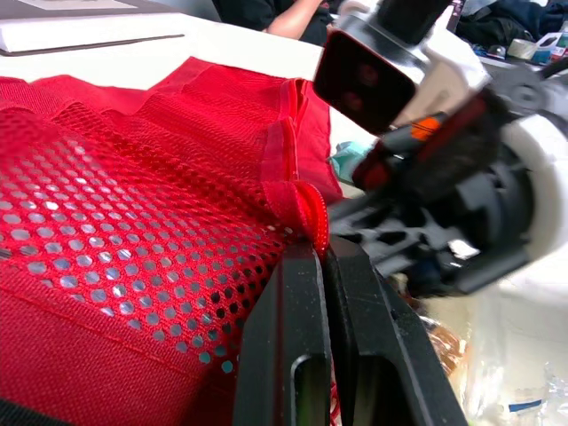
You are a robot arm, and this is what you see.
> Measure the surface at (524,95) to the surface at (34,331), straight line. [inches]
5.5
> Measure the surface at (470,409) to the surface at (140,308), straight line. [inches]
5.1
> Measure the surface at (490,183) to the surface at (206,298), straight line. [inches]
3.7
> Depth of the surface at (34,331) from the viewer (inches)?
2.9
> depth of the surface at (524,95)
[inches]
4.0
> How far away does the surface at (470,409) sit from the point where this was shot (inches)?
5.3
